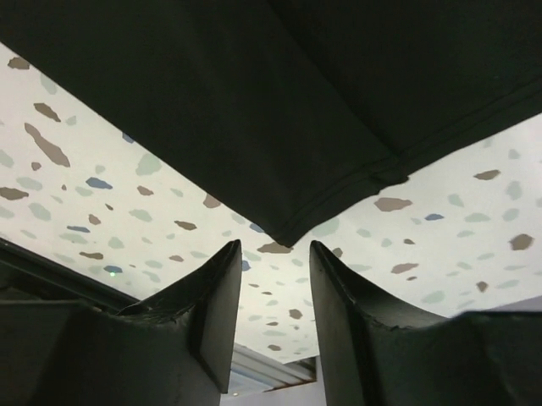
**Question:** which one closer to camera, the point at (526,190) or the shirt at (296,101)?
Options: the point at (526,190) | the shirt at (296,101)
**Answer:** the shirt at (296,101)

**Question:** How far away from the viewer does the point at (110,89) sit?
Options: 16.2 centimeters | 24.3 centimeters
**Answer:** 16.2 centimeters

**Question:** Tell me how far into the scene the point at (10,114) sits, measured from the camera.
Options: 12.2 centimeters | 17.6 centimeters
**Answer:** 17.6 centimeters

